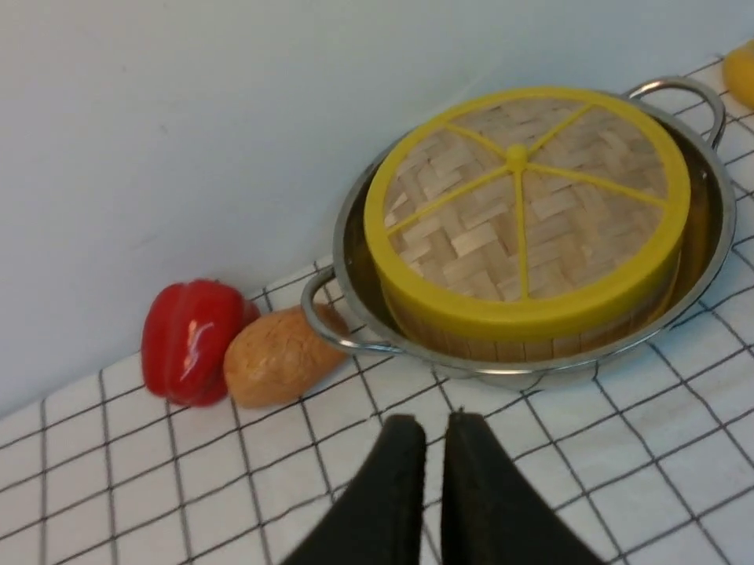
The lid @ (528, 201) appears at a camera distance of 0.453 m.
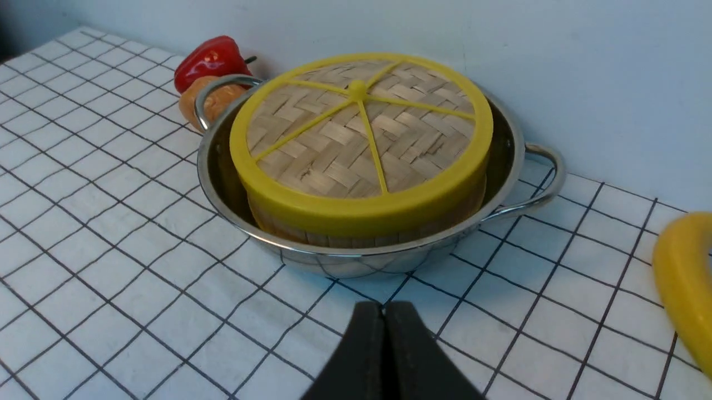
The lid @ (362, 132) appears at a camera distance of 0.389 m.
